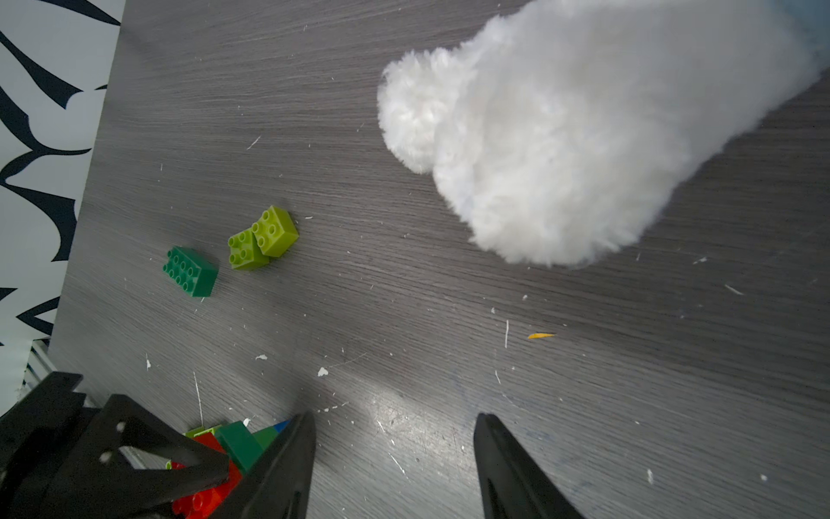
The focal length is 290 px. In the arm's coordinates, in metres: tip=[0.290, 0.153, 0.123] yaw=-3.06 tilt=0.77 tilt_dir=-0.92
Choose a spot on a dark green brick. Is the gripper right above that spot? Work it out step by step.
Dark green brick: pixel (191, 271)
Where the gripper would land: (479, 370)
Offset right in the image ≈ -0.301 m
Offset up in the image ≈ 0.075 m
Image right, in the arm's axes = (cos(yaw), sin(yaw)) = (cos(-3.06), sin(-3.06)) = (-0.997, -0.082)
Image up, in the arm's axes = (-sin(yaw), cos(yaw)) = (0.082, -0.997)
Move = offset right × image right + offset up × image up = -0.301 × (-0.997, -0.082) + 0.075 × (0.082, -0.997) = (0.306, -0.050) m
New position = tip + move = (0.290, 0.153) + (0.306, -0.050) = (0.596, 0.103) m
Length of the move = √(0.306² + (-0.050)²) = 0.310 m
Lined up (within 0.02 m)? 0.310 ≥ 0.02, so no
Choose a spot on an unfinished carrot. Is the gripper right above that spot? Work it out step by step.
Unfinished carrot: pixel (238, 442)
Where the gripper would land: (479, 370)
Offset right in the image ≈ -0.155 m
Offset up in the image ≈ -0.050 m
Image right, in the arm's axes = (cos(yaw), sin(yaw)) = (cos(-3.06), sin(-3.06)) = (-0.997, -0.082)
Image up, in the arm's axes = (-sin(yaw), cos(yaw)) = (0.082, -0.997)
Move = offset right × image right + offset up × image up = -0.155 × (-0.997, -0.082) + (-0.050) × (0.082, -0.997) = (0.150, 0.063) m
New position = tip + move = (0.290, 0.153) + (0.150, 0.063) = (0.440, 0.216) m
Length of the move = √(0.150² + 0.063²) = 0.163 m
Lined up (within 0.02 m)? 0.163 ≥ 0.02, so no
